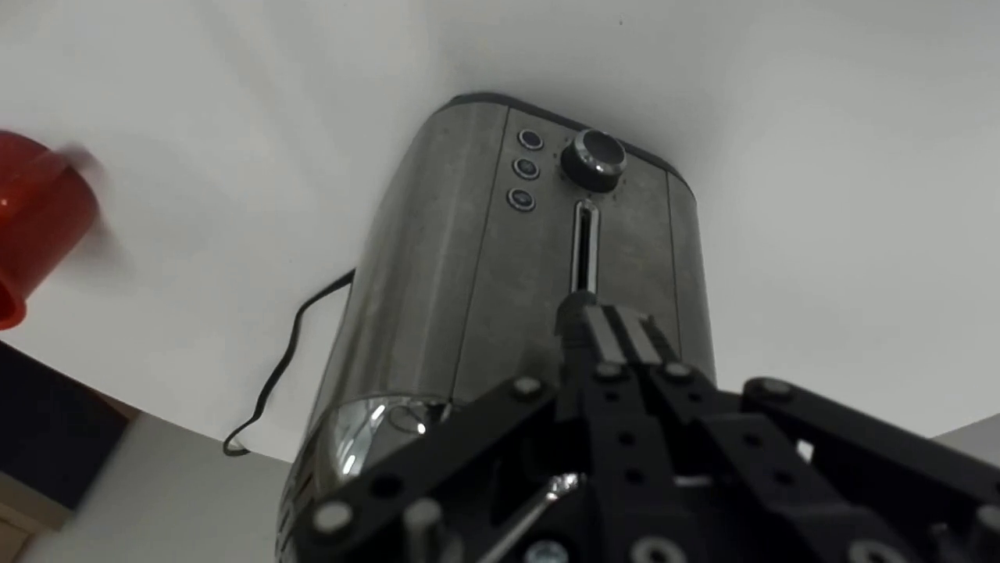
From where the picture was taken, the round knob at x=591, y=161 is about 24.0 centimeters away.
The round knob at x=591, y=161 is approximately 2.6 centimeters in width.
